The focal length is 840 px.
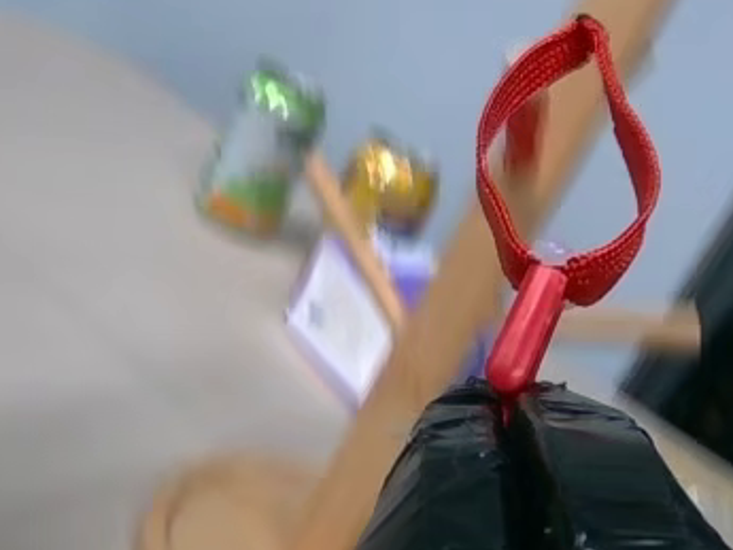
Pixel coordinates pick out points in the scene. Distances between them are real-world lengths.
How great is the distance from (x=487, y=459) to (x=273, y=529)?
9.63 inches

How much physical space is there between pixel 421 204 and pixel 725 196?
16.04 inches

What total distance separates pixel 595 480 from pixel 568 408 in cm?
1.5

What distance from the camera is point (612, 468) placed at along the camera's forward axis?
0.07 meters

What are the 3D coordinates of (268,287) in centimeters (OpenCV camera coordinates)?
(-6.2, 0.9, 54.5)

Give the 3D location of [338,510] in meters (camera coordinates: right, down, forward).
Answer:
(-0.009, 0.076, 0.266)

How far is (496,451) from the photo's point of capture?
0.07 m

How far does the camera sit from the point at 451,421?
8.3cm

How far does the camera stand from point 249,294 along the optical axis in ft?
1.72

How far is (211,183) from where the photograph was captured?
592mm

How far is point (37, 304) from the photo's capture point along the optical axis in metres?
0.39

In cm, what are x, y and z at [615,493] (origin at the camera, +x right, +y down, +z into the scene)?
(2.0, 1.8, 6.5)

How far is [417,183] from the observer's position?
547mm

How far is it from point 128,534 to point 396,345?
4.67 inches

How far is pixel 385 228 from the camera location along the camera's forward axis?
54.0 cm

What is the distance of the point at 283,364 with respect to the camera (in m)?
0.45
